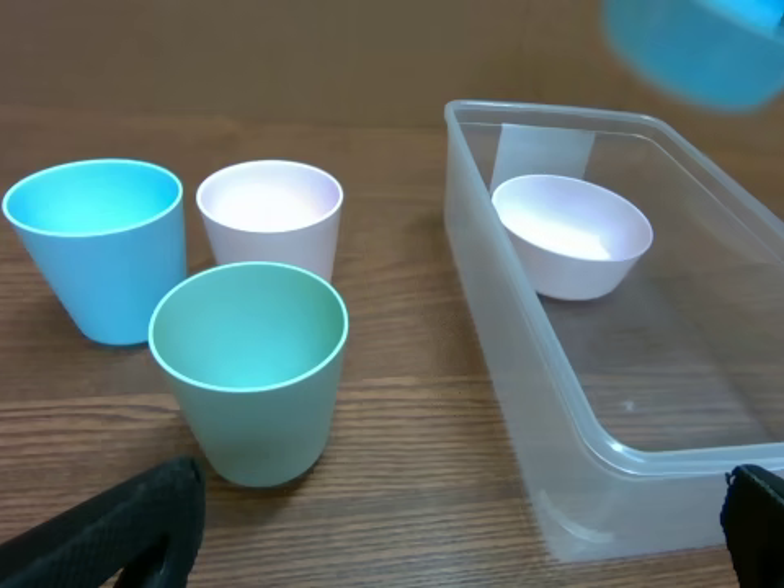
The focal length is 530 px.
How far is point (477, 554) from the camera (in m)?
0.239
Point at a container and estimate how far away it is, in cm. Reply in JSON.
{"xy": [737, 361], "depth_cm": 35.0}
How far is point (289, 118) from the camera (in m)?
0.566
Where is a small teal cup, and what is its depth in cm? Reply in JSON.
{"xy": [247, 334], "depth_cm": 26.1}
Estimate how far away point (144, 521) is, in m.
0.077
